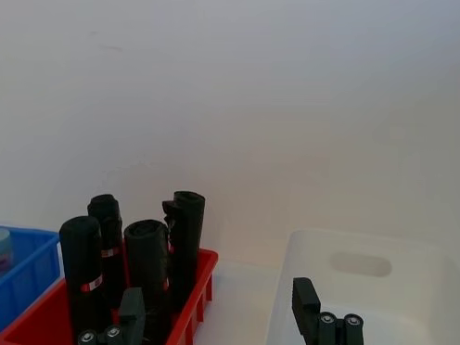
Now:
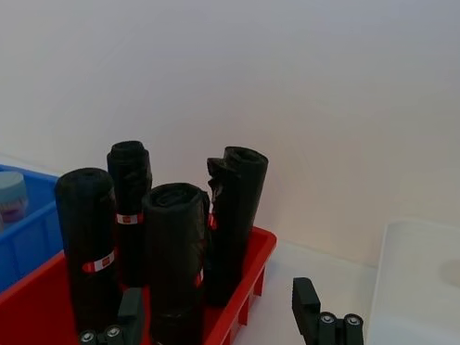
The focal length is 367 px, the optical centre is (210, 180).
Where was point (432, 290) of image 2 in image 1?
[326, 276]
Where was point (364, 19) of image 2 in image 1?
[259, 98]
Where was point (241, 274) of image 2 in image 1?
[195, 284]
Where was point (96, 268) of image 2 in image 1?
[91, 288]
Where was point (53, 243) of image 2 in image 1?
[40, 282]
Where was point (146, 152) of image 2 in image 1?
[116, 201]
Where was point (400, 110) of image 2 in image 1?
[290, 156]
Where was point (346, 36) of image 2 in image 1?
[249, 109]
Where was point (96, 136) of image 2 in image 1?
[63, 193]
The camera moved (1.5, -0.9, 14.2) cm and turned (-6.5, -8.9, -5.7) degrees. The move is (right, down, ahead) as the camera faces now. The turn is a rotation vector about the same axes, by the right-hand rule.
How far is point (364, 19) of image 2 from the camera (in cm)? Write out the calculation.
Match in image 1: (259, 98)
Lens distortion: small
Corrected for the turn = (259, 98) rotated by (6.5, 8.9, 5.7) degrees = (332, 58)
Parallax in y = 58 - 19 = 39 px
Pixels from centre = 58 - 180 = -122 px
Depth = (focal length * move down - pixels from centre * move ahead) / parallax = (367 * (-0.9) - (-122) * 14.2) / 39 = (-330.3 - (-1732.4)) / 39 = 1402.1 / 39 = 36.0 cm
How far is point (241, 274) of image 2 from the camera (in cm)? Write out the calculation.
Match in image 1: (195, 284)
Lens distortion: small
Corrected for the turn = (195, 284) rotated by (6.5, 8.9, 5.7) degrees = (244, 241)
Parallax in y = 241 - 274 = -33 px
Pixels from centre = 241 - 180 = 61 px
Depth = (focal length * move down - pixels from centre * move ahead) / parallax = (367 * (-0.9) - 61 * 14.2) / (-33) = (-330.3 - 866.2) / (-33) = -1196.5 / (-33) = 36.3 cm
